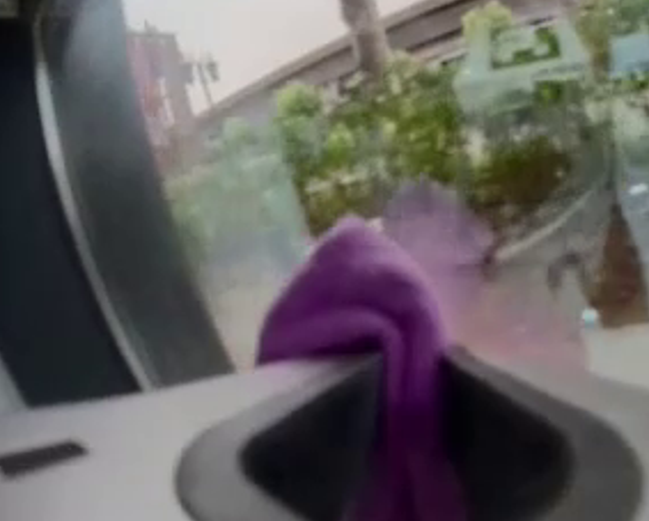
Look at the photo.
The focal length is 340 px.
* **the cloth @ (413, 405) camera range:** 10.6 centimeters
* **depth to the point at (395, 274):** 10.8 centimeters
* **the point at (512, 448) distance to camera:** 7.1 centimeters
